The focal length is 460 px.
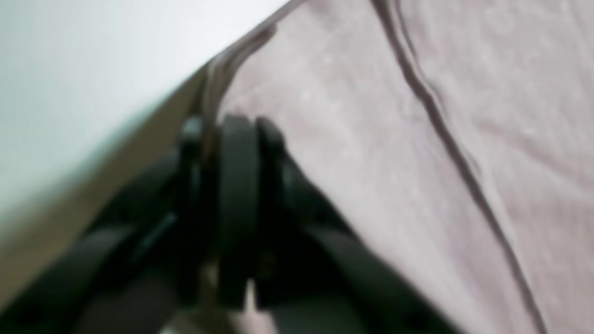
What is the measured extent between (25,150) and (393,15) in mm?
156

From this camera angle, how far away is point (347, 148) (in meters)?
0.189

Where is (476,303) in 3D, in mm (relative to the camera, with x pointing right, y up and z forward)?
(80, -63, 224)

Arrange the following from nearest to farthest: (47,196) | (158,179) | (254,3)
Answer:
(158,179), (47,196), (254,3)

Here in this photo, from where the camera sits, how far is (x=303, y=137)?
0.177 meters

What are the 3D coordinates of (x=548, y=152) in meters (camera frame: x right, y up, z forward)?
(0.124, 0.007, 0.254)

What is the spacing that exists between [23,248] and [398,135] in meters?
0.151

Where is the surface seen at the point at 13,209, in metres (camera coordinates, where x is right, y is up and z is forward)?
(-0.085, -0.013, 0.124)

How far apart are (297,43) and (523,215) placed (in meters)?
0.143

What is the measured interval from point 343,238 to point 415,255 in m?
0.132

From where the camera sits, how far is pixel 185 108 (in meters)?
0.154

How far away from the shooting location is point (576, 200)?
264 mm

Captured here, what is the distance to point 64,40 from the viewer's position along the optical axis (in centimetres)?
13.5

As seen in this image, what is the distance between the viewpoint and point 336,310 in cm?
7.4

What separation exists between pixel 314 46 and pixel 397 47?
0.136 ft

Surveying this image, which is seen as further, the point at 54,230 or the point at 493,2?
the point at 493,2

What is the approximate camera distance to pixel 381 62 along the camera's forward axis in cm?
20.0

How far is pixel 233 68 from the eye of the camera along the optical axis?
0.164m

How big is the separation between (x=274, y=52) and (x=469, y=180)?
0.110 metres

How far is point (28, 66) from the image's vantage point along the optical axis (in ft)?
0.422

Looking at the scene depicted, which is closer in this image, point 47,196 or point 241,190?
point 241,190

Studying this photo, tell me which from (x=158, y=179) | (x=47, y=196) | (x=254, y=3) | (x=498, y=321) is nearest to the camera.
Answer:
(x=158, y=179)

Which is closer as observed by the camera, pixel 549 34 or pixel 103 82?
pixel 103 82
